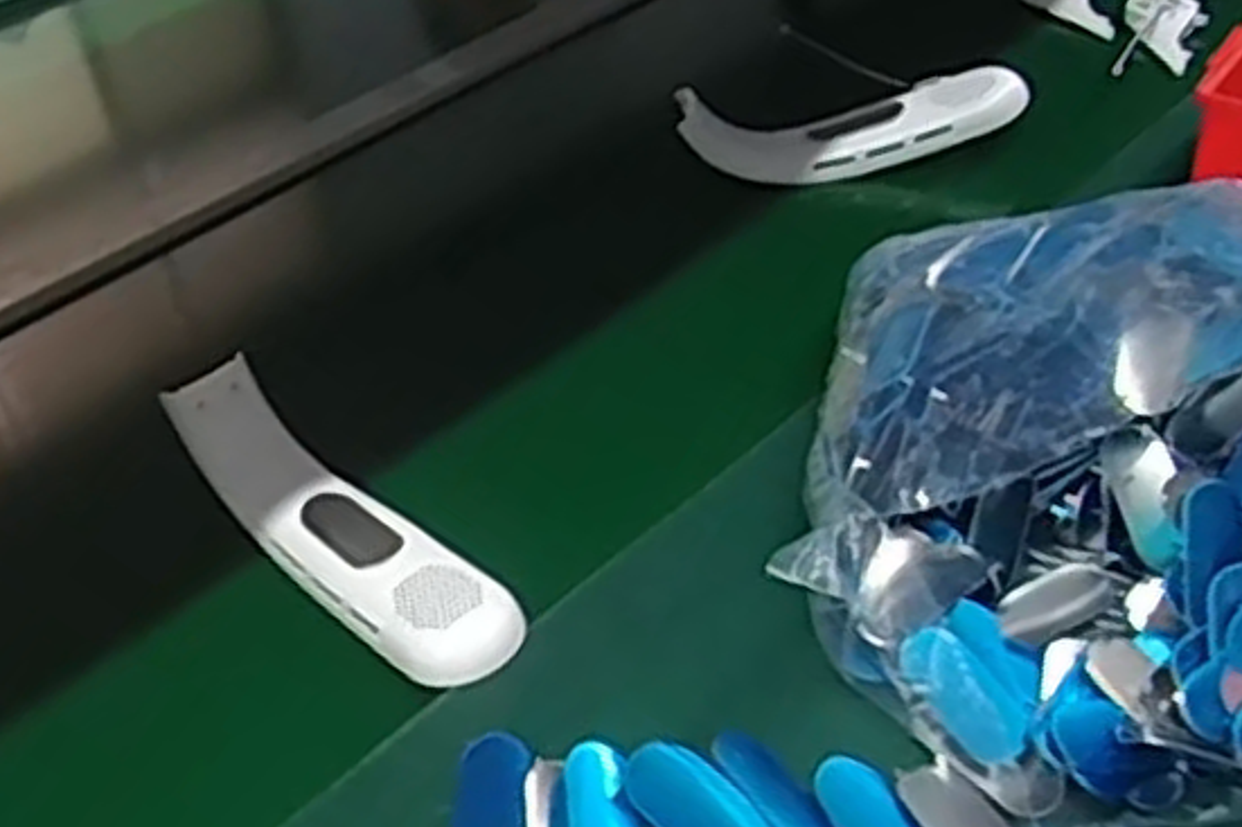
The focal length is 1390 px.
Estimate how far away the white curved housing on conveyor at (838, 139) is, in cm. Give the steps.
Edges: (678, 132), (1030, 104)
Real span ≈ 21.1 cm
Span in the image = √((1030 - 678)² + (132 - 104)²) = 353 px
Distance from the camera = focal length × real span / span in the image = 1390 × 21.1 / 353 = 83.1 cm
